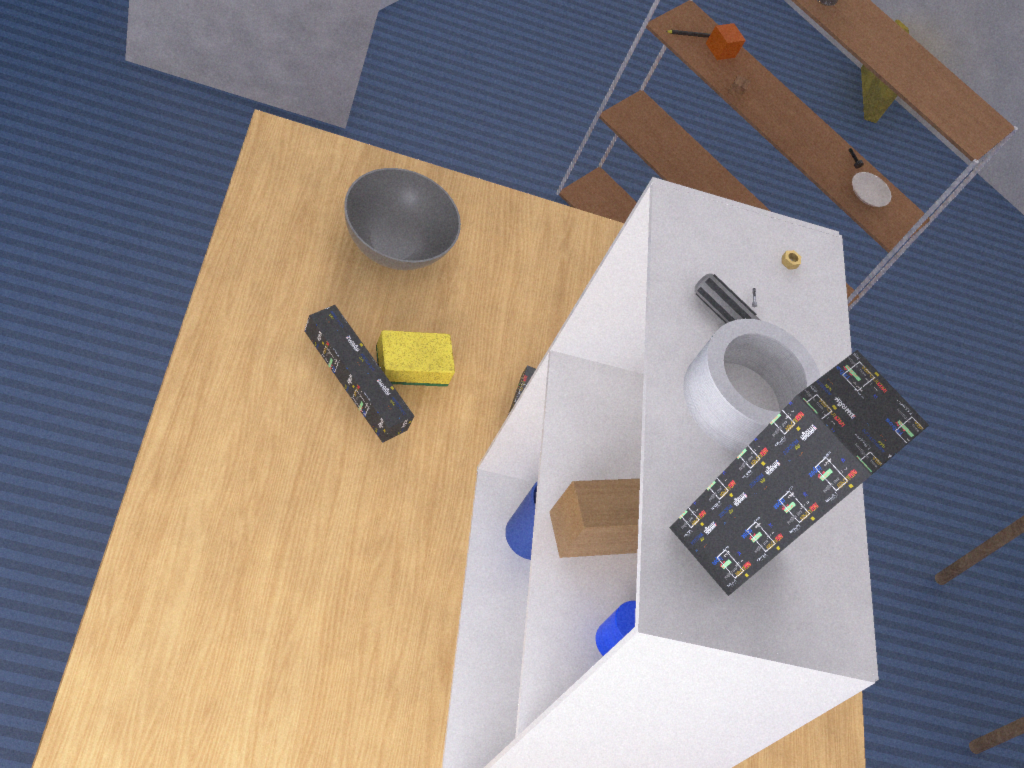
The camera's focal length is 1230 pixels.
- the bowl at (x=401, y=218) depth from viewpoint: 1.83 metres
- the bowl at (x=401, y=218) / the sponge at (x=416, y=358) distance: 0.27 metres
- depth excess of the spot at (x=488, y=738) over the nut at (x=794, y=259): 0.29 metres
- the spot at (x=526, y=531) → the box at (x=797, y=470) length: 0.75 metres
